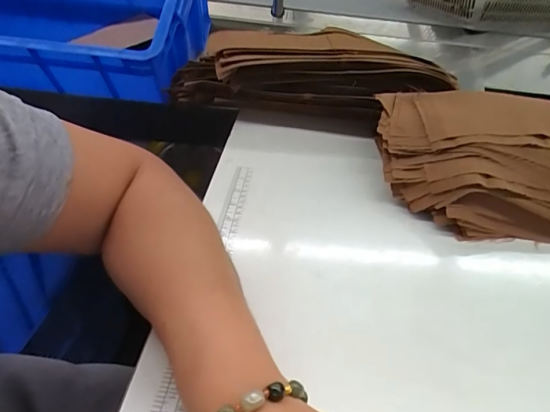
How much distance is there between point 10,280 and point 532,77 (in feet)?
3.760

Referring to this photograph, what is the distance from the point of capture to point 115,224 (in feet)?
0.920

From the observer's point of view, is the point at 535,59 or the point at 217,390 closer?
the point at 217,390

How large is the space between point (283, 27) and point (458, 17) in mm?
402

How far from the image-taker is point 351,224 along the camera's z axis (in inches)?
19.85

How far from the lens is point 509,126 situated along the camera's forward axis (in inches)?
15.68

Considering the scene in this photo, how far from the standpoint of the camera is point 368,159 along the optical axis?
494 millimetres

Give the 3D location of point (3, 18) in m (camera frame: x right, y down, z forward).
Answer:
(-0.546, -0.380, 0.795)

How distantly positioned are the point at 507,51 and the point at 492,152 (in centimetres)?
67.9

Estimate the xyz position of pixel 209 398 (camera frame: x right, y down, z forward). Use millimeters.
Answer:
(-34, 102, 203)

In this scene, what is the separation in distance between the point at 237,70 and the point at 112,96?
230 mm

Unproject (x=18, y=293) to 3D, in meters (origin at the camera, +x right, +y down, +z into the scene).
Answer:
(-0.399, 0.137, 0.613)

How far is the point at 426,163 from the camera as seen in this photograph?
0.410 meters

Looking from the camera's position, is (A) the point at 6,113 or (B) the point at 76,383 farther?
(B) the point at 76,383

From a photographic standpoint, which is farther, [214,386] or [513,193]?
[513,193]

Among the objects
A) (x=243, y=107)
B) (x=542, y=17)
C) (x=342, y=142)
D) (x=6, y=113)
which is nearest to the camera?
(x=6, y=113)

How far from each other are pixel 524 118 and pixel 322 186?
0.788ft

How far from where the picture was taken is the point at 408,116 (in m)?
0.451

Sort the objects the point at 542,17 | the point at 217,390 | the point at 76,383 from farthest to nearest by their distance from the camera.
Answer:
the point at 542,17 → the point at 76,383 → the point at 217,390

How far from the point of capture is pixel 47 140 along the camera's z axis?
0.252 m

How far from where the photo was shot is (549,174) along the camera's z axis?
1.259ft

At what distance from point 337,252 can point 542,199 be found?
0.265 metres

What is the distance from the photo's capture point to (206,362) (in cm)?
21.4
